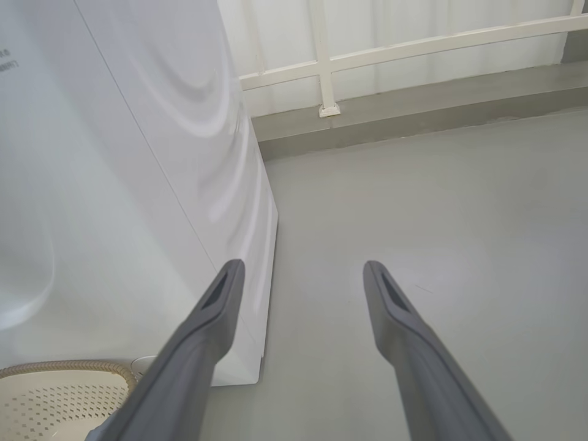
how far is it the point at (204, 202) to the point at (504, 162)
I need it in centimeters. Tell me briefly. Straight line: 81.0 centimetres.
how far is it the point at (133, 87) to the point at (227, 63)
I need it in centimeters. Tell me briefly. Straight line: 34.4 centimetres.
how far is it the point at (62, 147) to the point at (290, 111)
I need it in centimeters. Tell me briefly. Straight line: 111.0 centimetres.
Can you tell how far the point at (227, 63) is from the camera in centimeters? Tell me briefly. 55.3 centimetres or so.
